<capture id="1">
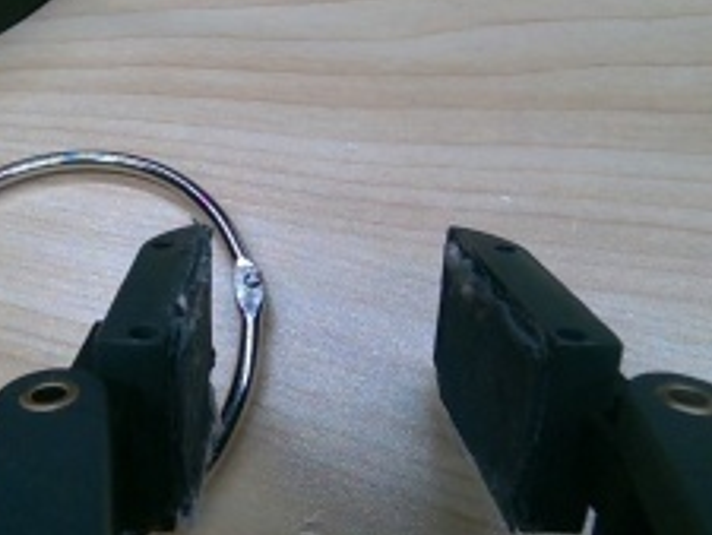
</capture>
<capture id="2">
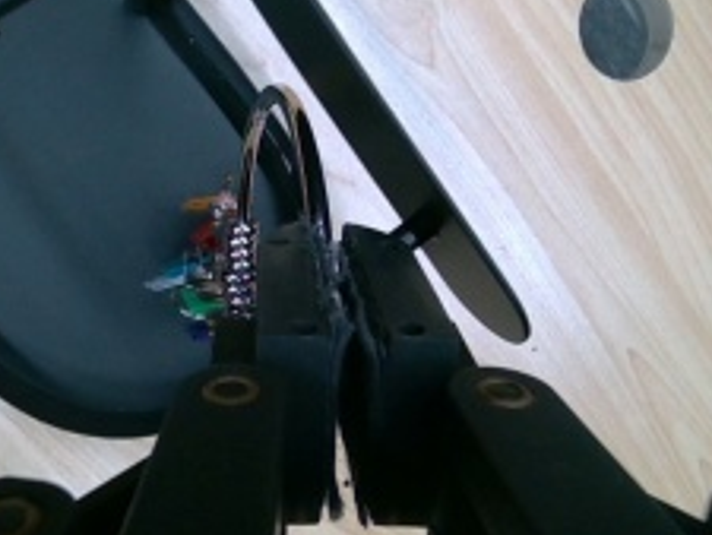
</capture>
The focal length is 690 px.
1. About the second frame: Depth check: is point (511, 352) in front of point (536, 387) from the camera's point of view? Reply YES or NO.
NO
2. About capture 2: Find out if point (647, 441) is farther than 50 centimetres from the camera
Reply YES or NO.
NO
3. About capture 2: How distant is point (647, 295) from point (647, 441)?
7.6 centimetres or so.
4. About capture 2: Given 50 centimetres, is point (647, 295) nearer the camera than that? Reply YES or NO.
YES
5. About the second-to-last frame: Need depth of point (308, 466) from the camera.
Somewhere near 11.3 centimetres.
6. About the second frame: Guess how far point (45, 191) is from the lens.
Depth: 27.1 centimetres.
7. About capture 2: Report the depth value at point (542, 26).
Roughly 33.5 centimetres from the viewpoint.
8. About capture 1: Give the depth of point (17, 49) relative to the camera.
It's 16.9 centimetres away.
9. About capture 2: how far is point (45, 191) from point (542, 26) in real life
23.9 centimetres or so.
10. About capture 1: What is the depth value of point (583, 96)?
Approximately 15.5 centimetres.
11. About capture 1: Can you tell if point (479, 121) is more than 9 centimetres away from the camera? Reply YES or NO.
YES
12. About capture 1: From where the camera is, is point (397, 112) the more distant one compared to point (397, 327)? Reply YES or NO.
YES
